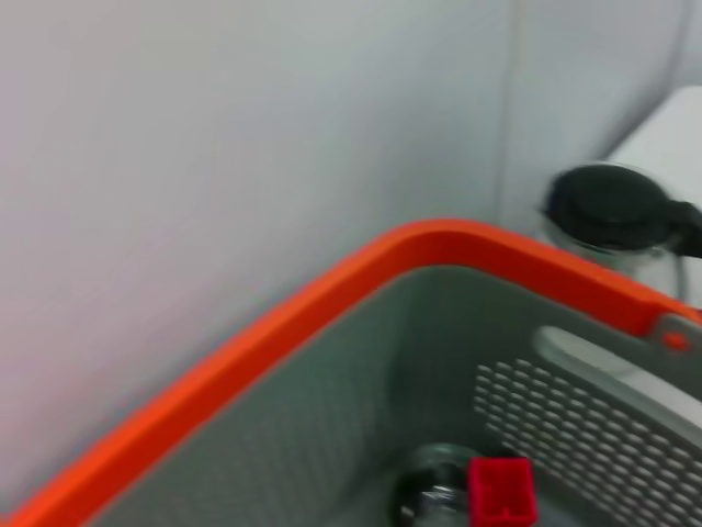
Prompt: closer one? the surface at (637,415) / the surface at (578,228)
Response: the surface at (637,415)

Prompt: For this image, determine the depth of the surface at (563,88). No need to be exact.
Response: about 20in

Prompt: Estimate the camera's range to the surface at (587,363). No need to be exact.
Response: about 13in

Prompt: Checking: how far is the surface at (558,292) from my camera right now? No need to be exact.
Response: about 12in

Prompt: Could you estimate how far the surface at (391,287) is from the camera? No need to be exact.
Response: about 13in

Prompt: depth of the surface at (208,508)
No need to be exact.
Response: about 12in

